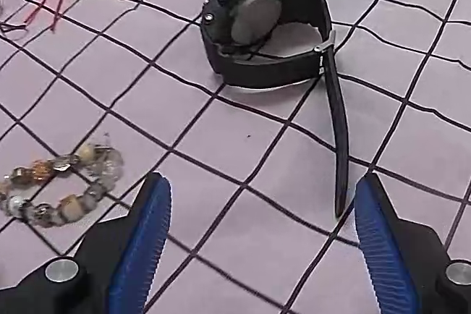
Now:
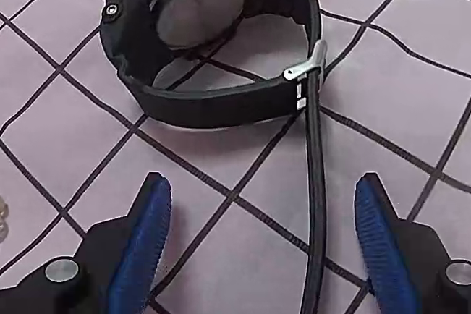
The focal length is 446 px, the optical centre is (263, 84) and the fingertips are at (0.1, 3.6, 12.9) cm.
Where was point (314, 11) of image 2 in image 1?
[327, 17]
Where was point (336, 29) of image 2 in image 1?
[337, 29]
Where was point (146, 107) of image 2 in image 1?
[226, 78]
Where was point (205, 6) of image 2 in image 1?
[253, 20]
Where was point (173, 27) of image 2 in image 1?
[237, 32]
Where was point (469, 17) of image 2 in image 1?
[419, 19]
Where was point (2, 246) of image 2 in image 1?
[118, 183]
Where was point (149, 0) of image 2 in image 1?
[229, 12]
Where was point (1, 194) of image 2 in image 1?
[117, 149]
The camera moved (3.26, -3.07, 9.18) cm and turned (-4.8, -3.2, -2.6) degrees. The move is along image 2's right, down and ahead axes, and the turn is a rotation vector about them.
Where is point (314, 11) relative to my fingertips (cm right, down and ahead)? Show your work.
Match in image 1: (327, 17)
Lens distortion: small
Corrected for the turn = (327, 17) rotated by (4.8, 3.2, 2.6) degrees = (358, -19)
Parallax in x = 358 − 314 = 44 px
Pixels from centre = 358 − 263 = 95 px
Depth = (focal length × move right − pixels from centre × move ahead) ÷ parallax = (446 × 3.26 − 95 × 9.18) ÷ 44 = (1453.96 − 872.1) ÷ 44 = 581.86 ÷ 44 = 13.2 cm
Right of the camera = (x − centre x) × depth ÷ focal length = (314 − 263) × 13.2 ÷ 446 = 1.5 cm
Down from the camera = (y − centre y) × depth ÷ focal length = (11 − 84) × 13.2 ÷ 446 = -2.2 cm
From the fingertips = (right, down, depth) − fingertips = (1.5, -2.2, 13.2) − (0.1, 3.6, 12.9) = (1.4, -5.8, 0.3) cm
Would the fingertips close on that exact spot? no
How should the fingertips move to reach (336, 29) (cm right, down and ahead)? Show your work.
Match in image 1: (337, 29)
Lens distortion: small
Corrected for the turn = (337, 29) rotated by (4.8, 3.2, 2.6) degrees = (367, -6)
Parallax in y = -6 − 29 = -35 px
Pixels from centre = -6 − 84 = -90 px
Depth = (focal length × move down − pixels from centre × move ahead) ÷ parallax = (446 × (-3.07) − (-90) × 9.18) ÷ (-35) = (-1369.22 − (-826.2)) ÷ (-35) = -543.02 ÷ (-35) = 15.5 cm
Right of the camera = (x − centre x) × depth ÷ focal length = (336 − 263) × 15.5 ÷ 446 = 2.5 cm
Down from the camera = (y − centre y) × depth ÷ focal length = (29 − 84) × 15.5 ÷ 446 = -1.9 cm
From the fingertips = (right, down, depth) − fingertips = (2.5, -1.9, 15.5) − (0.1, 3.6, 12.9) = (2.4, -5.5, 2.6) cm
Would the fingertips close on that exact spot? no
